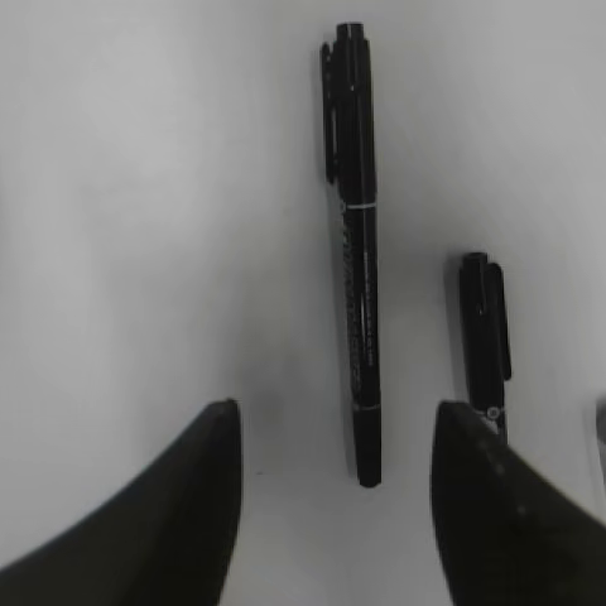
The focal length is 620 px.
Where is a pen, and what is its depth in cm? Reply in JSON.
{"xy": [344, 62], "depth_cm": 16.9}
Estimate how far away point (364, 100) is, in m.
0.17
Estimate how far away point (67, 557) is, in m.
0.07
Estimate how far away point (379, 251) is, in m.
0.19
